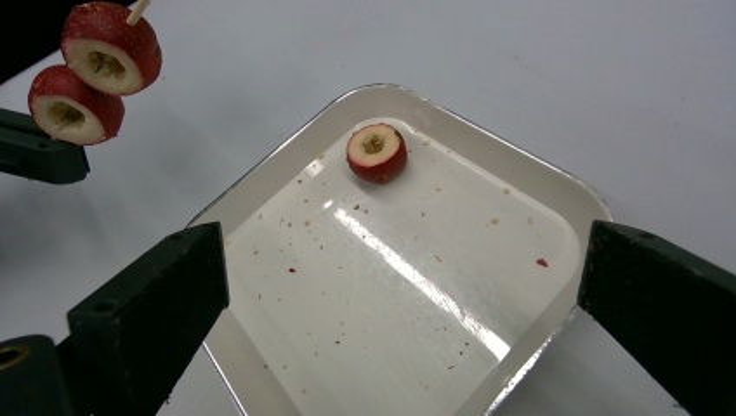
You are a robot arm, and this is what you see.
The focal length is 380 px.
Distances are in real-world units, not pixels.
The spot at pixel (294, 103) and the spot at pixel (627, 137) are 0.186 m apart.
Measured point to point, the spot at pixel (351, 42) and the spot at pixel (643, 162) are 0.192 m apart.
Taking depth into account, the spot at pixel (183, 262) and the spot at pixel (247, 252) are 0.118 m apart.
